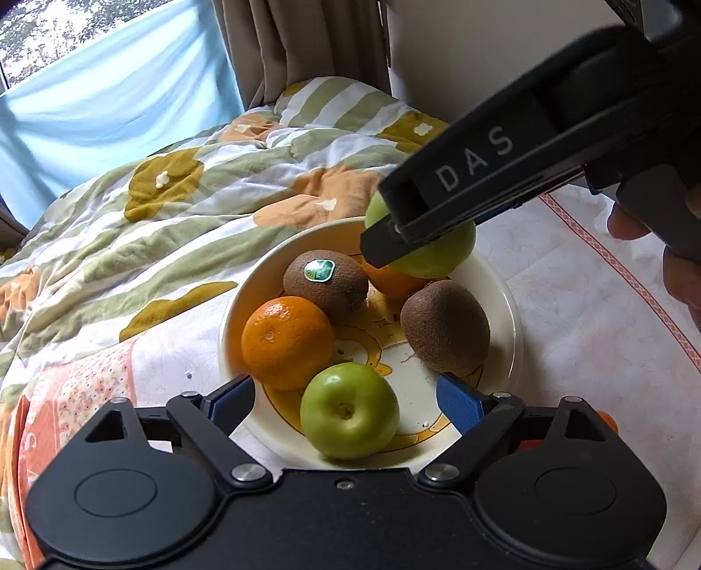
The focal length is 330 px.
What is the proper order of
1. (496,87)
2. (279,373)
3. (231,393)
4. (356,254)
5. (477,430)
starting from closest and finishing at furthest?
(477,430) → (231,393) → (279,373) → (356,254) → (496,87)

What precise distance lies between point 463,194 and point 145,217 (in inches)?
32.62

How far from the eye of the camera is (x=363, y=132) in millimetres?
844

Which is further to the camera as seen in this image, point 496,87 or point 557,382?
point 496,87

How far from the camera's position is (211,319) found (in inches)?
10.40

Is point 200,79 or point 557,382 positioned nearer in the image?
point 557,382

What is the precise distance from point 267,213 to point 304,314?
46.7cm

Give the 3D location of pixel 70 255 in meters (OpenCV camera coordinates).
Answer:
(-0.733, -0.130, 0.636)

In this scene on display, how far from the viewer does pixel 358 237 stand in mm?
267

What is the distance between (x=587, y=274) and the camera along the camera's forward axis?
0.818 ft

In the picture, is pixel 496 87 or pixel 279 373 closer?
pixel 279 373

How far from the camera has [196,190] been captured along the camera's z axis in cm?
67.2

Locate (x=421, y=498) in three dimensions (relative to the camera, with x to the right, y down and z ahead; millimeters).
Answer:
(15, 38, 55)

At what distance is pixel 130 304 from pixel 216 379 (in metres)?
0.460

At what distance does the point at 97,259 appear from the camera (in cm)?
58.9

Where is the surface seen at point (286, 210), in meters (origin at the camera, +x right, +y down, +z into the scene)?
(-0.113, -0.181, 0.608)

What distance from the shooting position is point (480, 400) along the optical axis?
0.101 meters

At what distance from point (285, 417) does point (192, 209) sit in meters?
0.634

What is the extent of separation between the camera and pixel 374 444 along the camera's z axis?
155mm

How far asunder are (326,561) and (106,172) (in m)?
1.140

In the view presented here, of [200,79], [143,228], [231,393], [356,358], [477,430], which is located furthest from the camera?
[200,79]

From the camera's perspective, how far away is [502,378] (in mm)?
177

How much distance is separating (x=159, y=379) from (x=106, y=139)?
130.4 cm
